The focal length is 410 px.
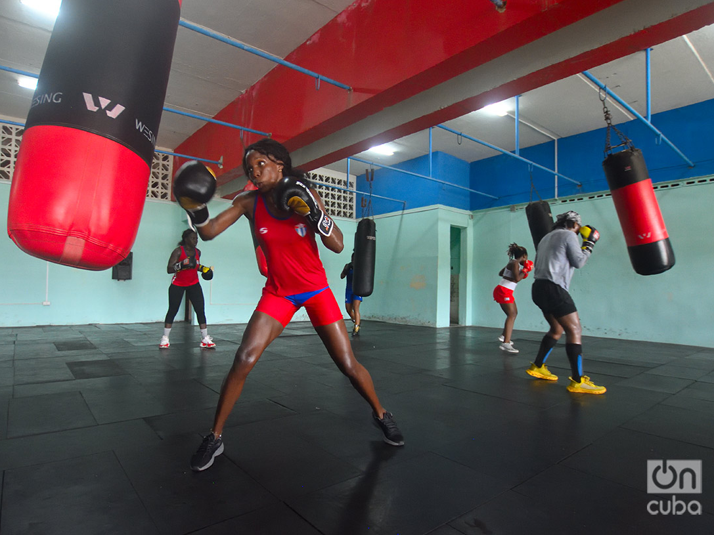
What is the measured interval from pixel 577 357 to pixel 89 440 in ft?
11.4

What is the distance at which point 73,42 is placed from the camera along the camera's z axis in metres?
1.43

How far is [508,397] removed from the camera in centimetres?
317

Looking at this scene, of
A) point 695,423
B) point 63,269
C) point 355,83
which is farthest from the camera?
point 63,269

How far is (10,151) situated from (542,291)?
9094mm

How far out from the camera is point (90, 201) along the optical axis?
4.41ft

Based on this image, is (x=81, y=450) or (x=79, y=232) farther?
(x=81, y=450)

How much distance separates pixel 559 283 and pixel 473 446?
1962 millimetres

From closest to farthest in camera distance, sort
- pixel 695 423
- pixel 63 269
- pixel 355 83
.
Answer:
pixel 695 423 → pixel 355 83 → pixel 63 269

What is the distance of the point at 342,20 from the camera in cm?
445

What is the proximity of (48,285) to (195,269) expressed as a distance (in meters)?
4.28

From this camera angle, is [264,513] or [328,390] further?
[328,390]

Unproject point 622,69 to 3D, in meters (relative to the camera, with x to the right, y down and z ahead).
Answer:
(3.67, -2.74, 5.67)

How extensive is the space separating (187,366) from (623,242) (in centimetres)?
743

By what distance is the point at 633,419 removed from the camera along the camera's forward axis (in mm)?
2669

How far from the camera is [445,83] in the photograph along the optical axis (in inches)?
159

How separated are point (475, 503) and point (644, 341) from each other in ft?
23.4

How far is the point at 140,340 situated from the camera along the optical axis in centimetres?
597

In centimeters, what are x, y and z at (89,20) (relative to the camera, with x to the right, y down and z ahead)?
(-96, -89, 144)

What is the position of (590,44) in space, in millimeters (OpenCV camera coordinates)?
(1732, -1656, 3045)

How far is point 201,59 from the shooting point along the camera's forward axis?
17.8 ft

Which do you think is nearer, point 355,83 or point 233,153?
point 355,83

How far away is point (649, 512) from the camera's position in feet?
5.09
